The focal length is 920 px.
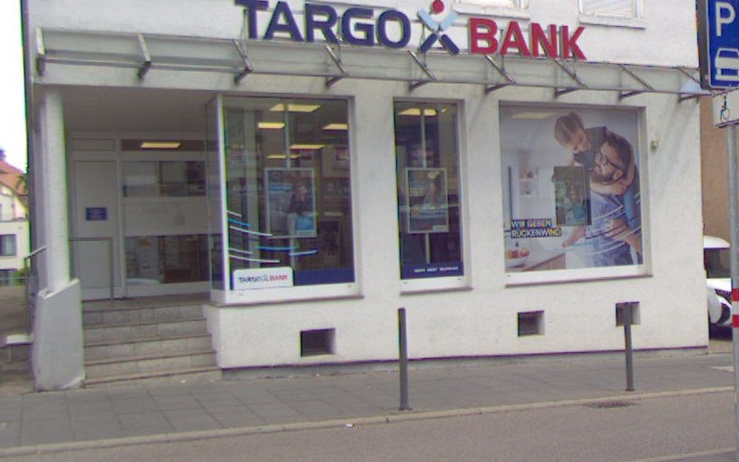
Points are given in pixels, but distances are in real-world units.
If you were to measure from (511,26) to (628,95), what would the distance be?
2.54 meters

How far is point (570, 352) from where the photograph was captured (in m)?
13.3

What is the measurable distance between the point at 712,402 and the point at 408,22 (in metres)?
6.41

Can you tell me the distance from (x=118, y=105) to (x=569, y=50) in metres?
6.26

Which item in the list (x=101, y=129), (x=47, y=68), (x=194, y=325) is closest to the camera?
(x=47, y=68)

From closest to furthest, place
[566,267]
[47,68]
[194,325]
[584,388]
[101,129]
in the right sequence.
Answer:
[584,388] < [47,68] < [194,325] < [566,267] < [101,129]

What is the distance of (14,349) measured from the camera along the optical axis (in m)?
12.7

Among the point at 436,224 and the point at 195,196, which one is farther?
the point at 195,196

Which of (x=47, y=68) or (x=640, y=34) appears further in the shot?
(x=640, y=34)

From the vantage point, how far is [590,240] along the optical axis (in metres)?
13.6

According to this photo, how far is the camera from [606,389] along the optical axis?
10054 mm

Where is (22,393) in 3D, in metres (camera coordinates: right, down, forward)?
(-3.54, 1.65, 10.64)

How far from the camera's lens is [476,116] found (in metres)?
12.8

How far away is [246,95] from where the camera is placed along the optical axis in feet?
42.3

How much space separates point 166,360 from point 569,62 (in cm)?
650

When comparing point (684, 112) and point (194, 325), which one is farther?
point (684, 112)

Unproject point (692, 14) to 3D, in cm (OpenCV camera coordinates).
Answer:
(222, -145, 606)

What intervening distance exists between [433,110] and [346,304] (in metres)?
3.86

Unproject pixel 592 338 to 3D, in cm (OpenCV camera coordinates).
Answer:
(334, 156, 1343)

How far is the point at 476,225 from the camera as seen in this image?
12.9 m

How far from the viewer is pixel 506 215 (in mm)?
13196

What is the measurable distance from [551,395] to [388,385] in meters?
1.88

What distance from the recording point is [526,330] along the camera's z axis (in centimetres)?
1310
